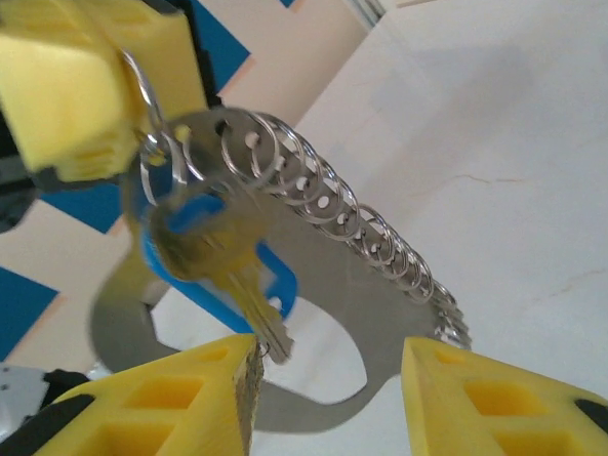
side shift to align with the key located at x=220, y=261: left 0.03m
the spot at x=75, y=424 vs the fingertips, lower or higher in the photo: lower
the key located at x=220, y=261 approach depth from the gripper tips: 0.02m
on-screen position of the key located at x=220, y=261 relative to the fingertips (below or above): above
